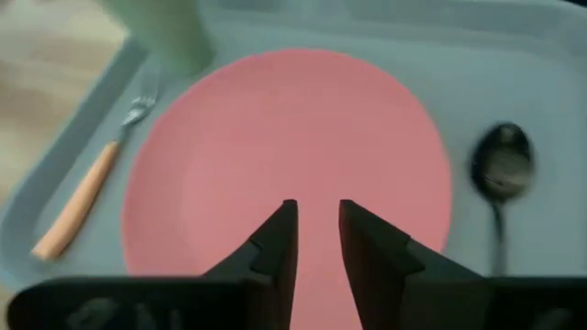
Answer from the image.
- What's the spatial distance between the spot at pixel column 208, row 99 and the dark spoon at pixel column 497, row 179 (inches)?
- 8.8 in.
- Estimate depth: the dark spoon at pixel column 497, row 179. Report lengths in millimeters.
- 190 mm.
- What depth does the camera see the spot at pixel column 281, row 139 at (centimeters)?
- 22.8 cm.
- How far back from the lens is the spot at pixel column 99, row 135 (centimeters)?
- 30.7 cm.
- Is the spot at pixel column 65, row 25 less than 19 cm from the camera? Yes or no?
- No.
